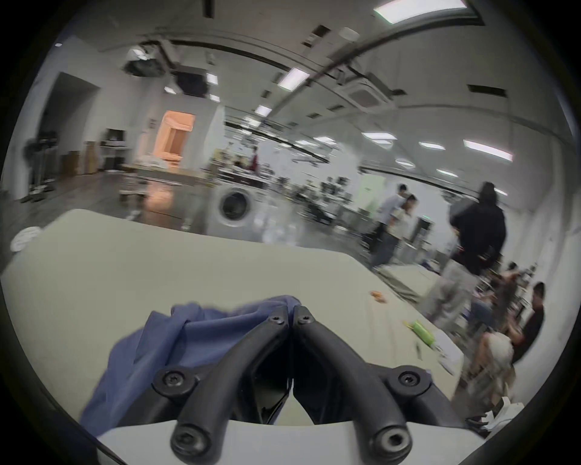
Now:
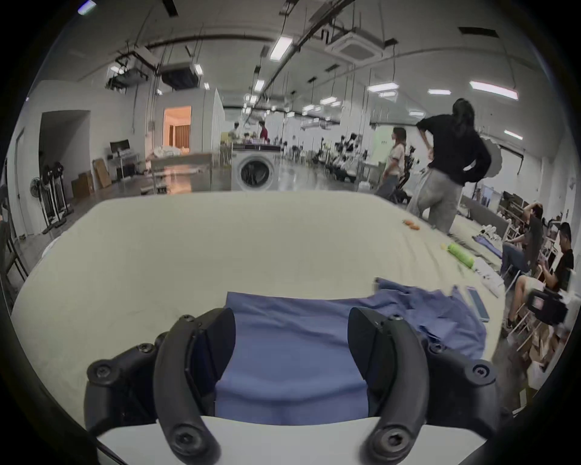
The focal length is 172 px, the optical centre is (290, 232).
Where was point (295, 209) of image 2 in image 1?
[264, 273]
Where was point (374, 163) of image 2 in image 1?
[354, 209]
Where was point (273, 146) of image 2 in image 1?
[259, 182]
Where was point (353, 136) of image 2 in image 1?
[340, 180]
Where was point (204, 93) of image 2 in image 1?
[210, 105]
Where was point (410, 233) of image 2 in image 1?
[375, 306]
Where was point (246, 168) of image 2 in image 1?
[227, 198]
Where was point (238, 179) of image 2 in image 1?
[218, 208]
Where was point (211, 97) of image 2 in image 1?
[213, 111]
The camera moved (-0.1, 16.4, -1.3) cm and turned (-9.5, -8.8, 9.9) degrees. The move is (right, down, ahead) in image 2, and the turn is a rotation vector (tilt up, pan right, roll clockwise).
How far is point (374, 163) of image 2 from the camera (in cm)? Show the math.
Match in image 1: (354, 209)
Lens distortion: too large to triangulate
Depth by eye ≈ 479.0 cm
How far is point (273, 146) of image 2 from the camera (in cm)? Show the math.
Match in image 1: (259, 182)
Lens distortion: too large to triangulate
Depth by eye ≈ 187.3 cm
